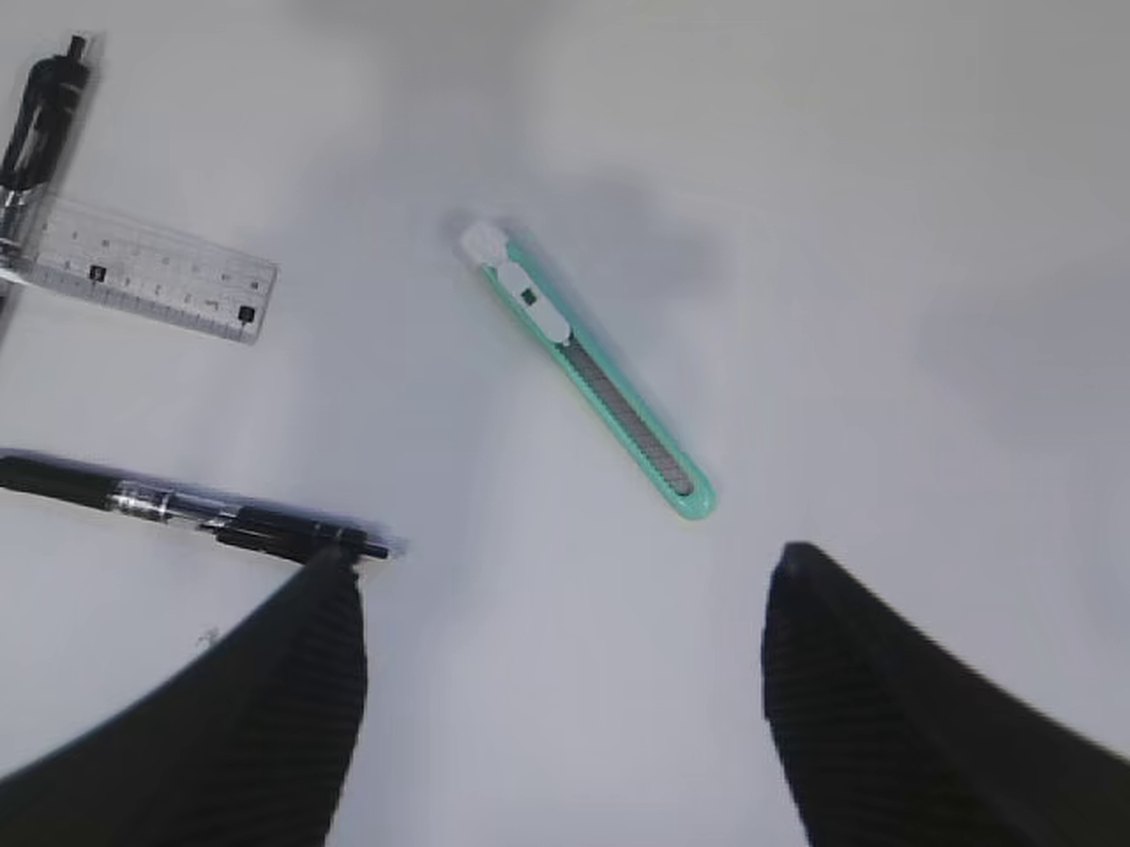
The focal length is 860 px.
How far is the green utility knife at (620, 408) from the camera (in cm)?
29.7
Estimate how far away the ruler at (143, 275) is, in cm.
30.0
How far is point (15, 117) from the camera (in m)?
0.304
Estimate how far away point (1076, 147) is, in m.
0.315
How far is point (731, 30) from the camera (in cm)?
31.3
